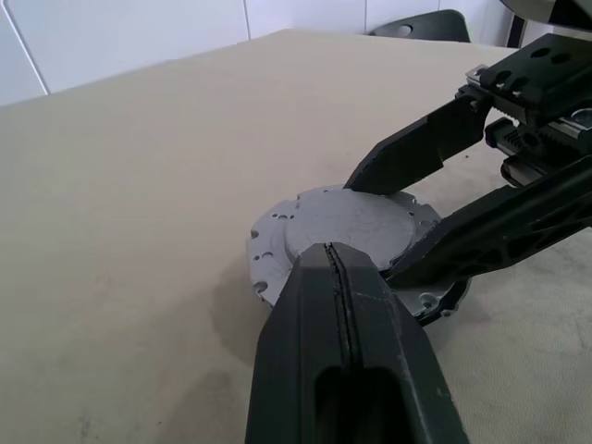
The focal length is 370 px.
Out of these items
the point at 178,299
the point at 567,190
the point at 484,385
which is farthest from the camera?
the point at 178,299

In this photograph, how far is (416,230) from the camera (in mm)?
152

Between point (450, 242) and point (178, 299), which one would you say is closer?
point (450, 242)

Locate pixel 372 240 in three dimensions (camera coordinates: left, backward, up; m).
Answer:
(-0.031, -0.144, -0.007)

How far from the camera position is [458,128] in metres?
0.17

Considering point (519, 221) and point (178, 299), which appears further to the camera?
point (178, 299)

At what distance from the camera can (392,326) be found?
63 mm

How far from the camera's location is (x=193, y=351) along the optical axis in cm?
16.1

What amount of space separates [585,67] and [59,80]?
569 millimetres

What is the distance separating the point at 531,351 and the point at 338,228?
0.09 meters

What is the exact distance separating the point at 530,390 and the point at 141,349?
0.16m

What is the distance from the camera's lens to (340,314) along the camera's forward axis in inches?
2.51

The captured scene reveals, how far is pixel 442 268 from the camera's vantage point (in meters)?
0.12

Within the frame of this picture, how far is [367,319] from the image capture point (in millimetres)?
63

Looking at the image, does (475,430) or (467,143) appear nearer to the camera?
(475,430)

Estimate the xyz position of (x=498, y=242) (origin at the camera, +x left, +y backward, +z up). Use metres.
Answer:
(-0.062, -0.110, -0.006)

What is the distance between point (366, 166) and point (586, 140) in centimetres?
8.2

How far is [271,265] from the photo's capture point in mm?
143

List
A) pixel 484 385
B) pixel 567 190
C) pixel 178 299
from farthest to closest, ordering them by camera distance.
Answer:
pixel 178 299 → pixel 484 385 → pixel 567 190

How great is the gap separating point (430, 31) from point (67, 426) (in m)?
1.01

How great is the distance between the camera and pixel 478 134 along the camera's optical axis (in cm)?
17.0

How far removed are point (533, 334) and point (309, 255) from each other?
0.13 m

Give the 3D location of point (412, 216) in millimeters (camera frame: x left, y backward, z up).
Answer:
(-52, -160, 3)
